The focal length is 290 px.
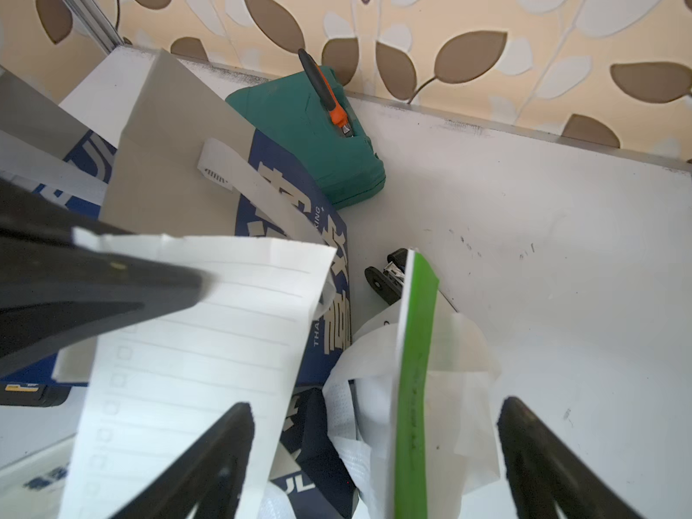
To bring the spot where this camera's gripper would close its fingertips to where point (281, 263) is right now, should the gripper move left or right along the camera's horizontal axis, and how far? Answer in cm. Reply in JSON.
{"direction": "left", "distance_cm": 3.9}

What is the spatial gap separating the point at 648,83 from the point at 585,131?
0.308 feet

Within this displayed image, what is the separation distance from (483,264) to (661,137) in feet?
1.259

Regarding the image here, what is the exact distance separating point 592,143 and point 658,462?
42.8 cm

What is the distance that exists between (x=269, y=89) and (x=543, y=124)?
472 millimetres

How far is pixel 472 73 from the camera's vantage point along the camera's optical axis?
17.79 inches

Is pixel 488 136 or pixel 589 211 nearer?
pixel 589 211

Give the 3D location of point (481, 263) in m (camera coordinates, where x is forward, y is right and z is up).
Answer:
(0.389, 0.189, -0.005)

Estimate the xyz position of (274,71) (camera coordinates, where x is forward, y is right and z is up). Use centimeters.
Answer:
(57.3, -13.6, 34.3)

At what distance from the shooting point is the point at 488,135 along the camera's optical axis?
47.8cm

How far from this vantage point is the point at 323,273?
14.9 centimetres

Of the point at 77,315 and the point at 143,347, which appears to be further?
the point at 143,347

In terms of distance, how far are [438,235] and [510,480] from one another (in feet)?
1.142

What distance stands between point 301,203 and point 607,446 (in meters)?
0.407

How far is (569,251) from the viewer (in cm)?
38.3

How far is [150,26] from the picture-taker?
59.3 centimetres

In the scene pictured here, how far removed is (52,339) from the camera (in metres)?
0.111

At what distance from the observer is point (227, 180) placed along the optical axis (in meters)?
0.207

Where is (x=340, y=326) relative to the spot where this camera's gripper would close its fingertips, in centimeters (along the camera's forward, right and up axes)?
(23.6, -1.4, -2.1)

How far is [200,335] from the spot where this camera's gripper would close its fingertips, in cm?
9.7

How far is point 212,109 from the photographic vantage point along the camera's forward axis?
215 millimetres

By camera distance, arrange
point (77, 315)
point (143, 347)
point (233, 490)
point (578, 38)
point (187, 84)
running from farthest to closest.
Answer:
point (578, 38) > point (187, 84) > point (143, 347) > point (77, 315) > point (233, 490)

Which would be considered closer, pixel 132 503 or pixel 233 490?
pixel 132 503

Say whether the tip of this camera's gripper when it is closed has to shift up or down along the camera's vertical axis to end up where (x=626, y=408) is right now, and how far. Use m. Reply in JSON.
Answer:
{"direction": "down", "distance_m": 0.109}

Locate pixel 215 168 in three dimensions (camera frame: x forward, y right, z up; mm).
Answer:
(202, -87, 57)

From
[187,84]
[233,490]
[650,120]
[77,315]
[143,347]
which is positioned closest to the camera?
[233,490]

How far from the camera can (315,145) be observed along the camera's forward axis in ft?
1.405
